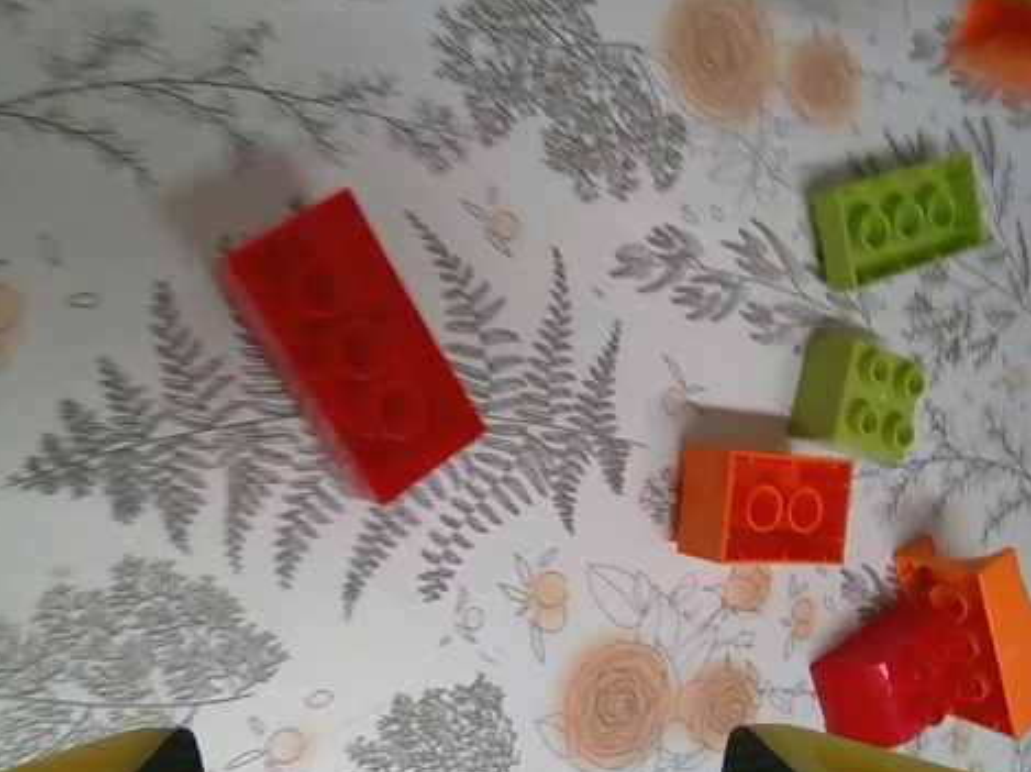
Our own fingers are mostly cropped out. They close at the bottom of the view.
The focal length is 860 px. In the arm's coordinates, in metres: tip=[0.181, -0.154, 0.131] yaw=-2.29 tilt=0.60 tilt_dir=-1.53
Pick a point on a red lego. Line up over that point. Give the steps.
Red lego: pixel (355, 344)
Going straight down, the gripper lands at: (235, 576)
Offset right in the image ≈ 0.023 m
Offset up in the image ≈ 0.053 m
Image right, in the arm's axes = (cos(yaw), sin(yaw)) = (cos(-2.29), sin(-2.29)) = (-0.659, -0.752)
Image up, in the arm's axes = (-sin(yaw), cos(yaw)) = (0.752, -0.659)
Move = offset right · image right + offset up · image up = 0.023 · (-0.659, -0.752) + 0.053 · (0.752, -0.659) = (0.025, -0.052) m
New position = tip + move = (0.181, -0.154) + (0.025, -0.052) = (0.206, -0.206) m
Length of the move = √(0.025² + (-0.052)²) = 0.058 m
Lined up already (within 0.02 m)? 0.058 ≥ 0.02, so no
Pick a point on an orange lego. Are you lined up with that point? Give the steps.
Orange lego: pixel (763, 504)
Going straight down, the gripper lands at: (235, 576)
Offset right in the image ≈ 0.144 m
Offset up in the image ≈ 0.010 m
Image right, in the arm's axes = (cos(yaw), sin(yaw)) = (cos(-2.29), sin(-2.29)) = (-0.659, -0.752)
Image up, in the arm's axes = (-sin(yaw), cos(yaw)) = (0.752, -0.659)
Move = offset right · image right + offset up · image up = 0.144 · (-0.659, -0.752) + 0.010 · (0.752, -0.659) = (-0.087, -0.115) m
New position = tip + move = (0.181, -0.154) + (-0.087, -0.115) = (0.094, -0.269) m
Length of the move = √((-0.087)² + (-0.115)²) = 0.144 m
Lined up (within 0.02 m)? 0.144 ≥ 0.02, so no
